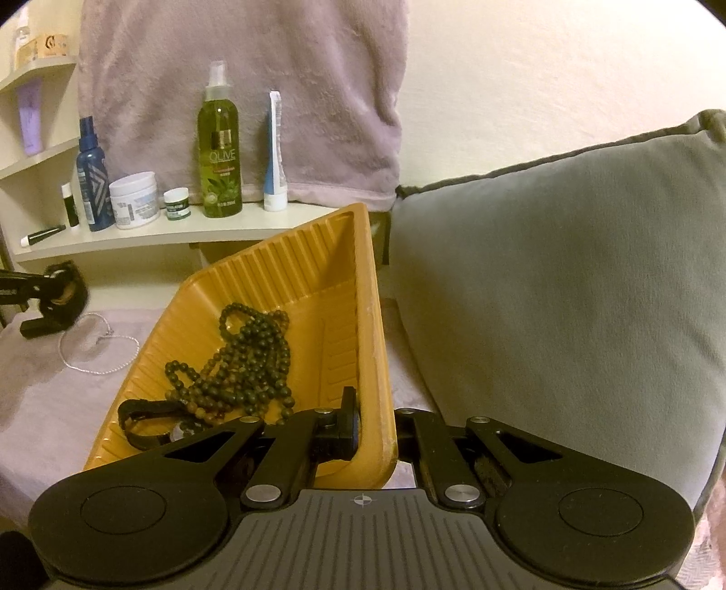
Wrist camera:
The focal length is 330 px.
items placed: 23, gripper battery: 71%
How long would a straight line from the orange tray at [291, 268] to the grey cushion at [567, 295] be? Answer in a sentence.
The 3D distance between the orange tray at [291, 268] and the grey cushion at [567, 295] comes to 23.9 cm.
Report the depth value at the orange tray at [291, 268]. Answer in a sentence.
From the lens, the orange tray at [291, 268] is about 31.8 cm away.
From the camera, how far is the white jar at [134, 200]? Answer in a sentence.
In camera coordinates, the white jar at [134, 200] has a depth of 30.9 cm.
Work out how much farther the watch at [76, 292] lies from the camera than the point at [347, 483] does. Answer in a sentence.
The difference in camera distance, the watch at [76, 292] minus the point at [347, 483], is 11.7 cm.
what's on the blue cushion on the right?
nothing, and the cushion is grey
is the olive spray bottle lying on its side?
no, it's upright
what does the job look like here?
sorting jewelry and accessories into a bin
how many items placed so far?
23 items
